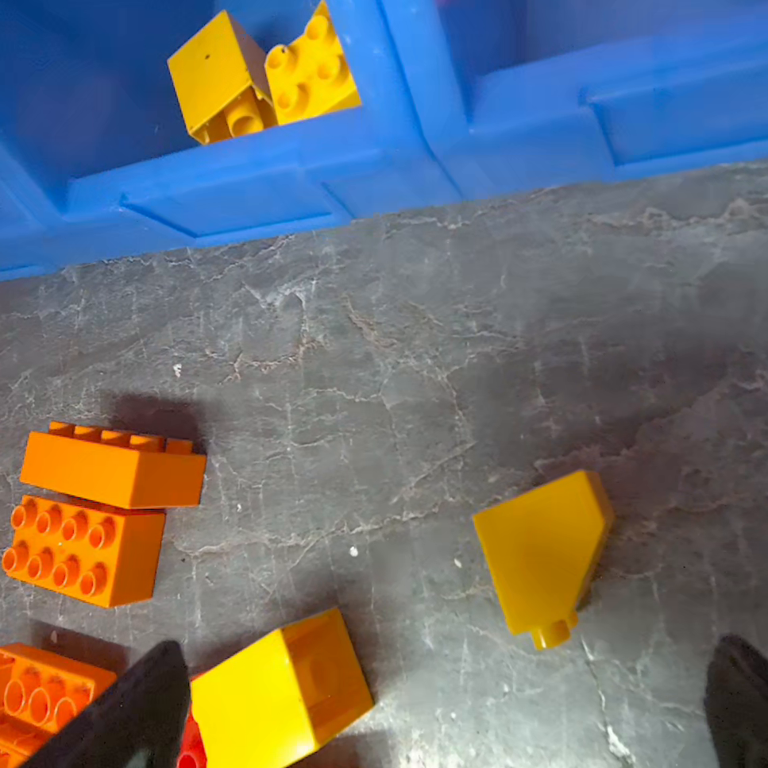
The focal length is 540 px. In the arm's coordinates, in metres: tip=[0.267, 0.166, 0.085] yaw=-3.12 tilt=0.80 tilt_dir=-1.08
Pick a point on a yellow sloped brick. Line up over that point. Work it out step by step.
Yellow sloped brick: pixel (546, 551)
Spot straight below the gripper: (507, 626)
Error right in the image ~ 0.010 m
Error up in the image ~ 0.017 m
Image right, in the arm's axes = (cos(yaw), sin(yaw)) = (cos(-3.12), sin(-3.12)) = (-1.000, -0.022)
Image up, in the arm's axes = (-sin(yaw), cos(yaw)) = (0.022, -1.000)
Move = error right * image right + error up * image up = 0.010 * (-1.000, -0.022) + 0.017 * (0.022, -1.000) = (-0.010, -0.017) m
Goal = tip + move = (0.267, 0.166) + (-0.010, -0.017) = (0.257, 0.149) m
Distance to move = sqrt((-0.010)**2 + (-0.017)**2) = 0.01972 m
Already lined up (within 0.02 m)? 0.01972 < 0.02, so yes
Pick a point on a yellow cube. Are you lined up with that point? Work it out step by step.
Yellow cube: pixel (281, 700)
Spot straight below the gripper: (507, 626)
Error right in the image ~ -0.067 m
Error up in the image ~ -0.023 m
Image right, in the arm's axes = (cos(yaw), sin(yaw)) = (cos(-3.12), sin(-3.12)) = (-1.000, -0.022)
Image up, in the arm's axes = (-sin(yaw), cos(yaw)) = (0.022, -1.000)
Move = error right * image right + error up * image up = -0.067 * (-1.000, -0.022) + (-0.023) * (0.022, -1.000) = (0.066, 0.024) m
Goal = tip + move = (0.267, 0.166) + (0.066, 0.024) = (0.333, 0.190) m
Distance to move = sqrt(0.066**2 + 0.024**2) = 0.070 m
Lined up (within 0.02 m)? 0.070 >= 0.02, so no
